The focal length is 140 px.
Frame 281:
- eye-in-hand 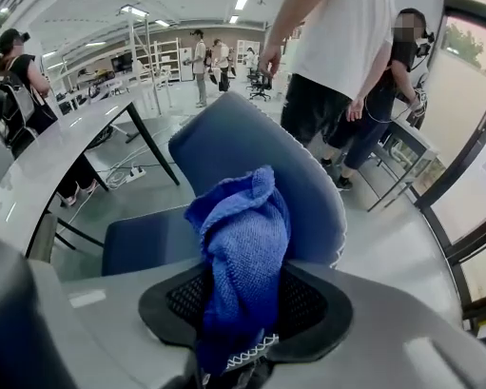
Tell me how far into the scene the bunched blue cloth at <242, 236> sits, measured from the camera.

0.078 meters

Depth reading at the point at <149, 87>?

1.875 meters

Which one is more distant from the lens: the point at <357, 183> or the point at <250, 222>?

The point at <357, 183>

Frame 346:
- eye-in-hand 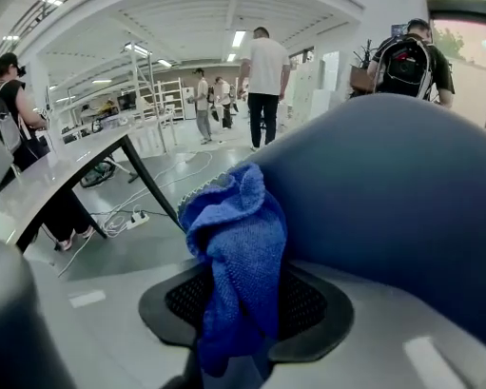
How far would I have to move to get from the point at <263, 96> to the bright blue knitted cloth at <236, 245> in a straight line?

2.013 meters

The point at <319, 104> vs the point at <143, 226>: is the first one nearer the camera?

No

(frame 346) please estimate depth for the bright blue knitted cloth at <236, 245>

0.076 meters

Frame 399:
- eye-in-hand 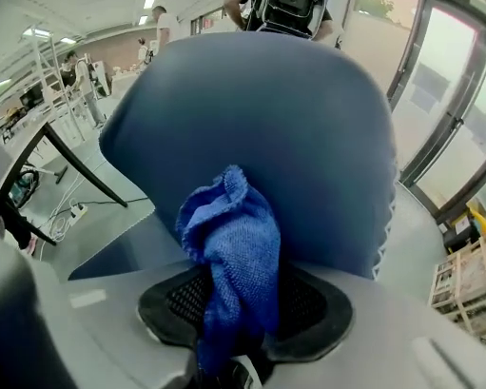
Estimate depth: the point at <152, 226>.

0.375 meters

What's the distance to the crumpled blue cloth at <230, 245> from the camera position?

0.073 meters

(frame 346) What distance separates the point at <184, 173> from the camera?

1.588 meters

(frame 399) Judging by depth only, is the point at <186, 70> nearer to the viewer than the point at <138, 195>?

Yes

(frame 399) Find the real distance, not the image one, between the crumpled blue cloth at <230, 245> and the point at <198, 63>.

0.148 meters

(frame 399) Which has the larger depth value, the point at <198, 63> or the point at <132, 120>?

The point at <132, 120>

